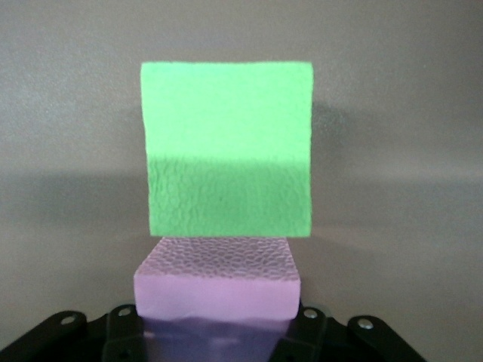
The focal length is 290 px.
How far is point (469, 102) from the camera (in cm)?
15.1
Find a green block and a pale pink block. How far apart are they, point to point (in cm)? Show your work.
Green block: at (227, 124), depth ≈ 9.2 cm
Pale pink block: at (225, 279), depth ≈ 10.5 cm
Offset across the image ≈ 5.3 cm
Depth offset = 10.5 - 9.2 = 1.3 cm
Distance = √(offset across the image² + depth offset²) = √(5.3² + 1.3²) = 5.5 cm
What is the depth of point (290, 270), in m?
0.112
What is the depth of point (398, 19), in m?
0.146
